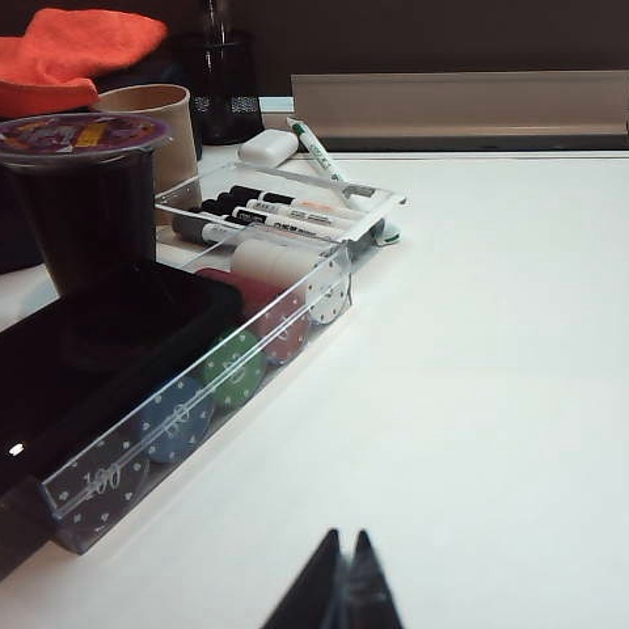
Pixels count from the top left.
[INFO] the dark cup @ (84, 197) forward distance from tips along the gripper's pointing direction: 211 millimeters.
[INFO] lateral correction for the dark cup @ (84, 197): Left.
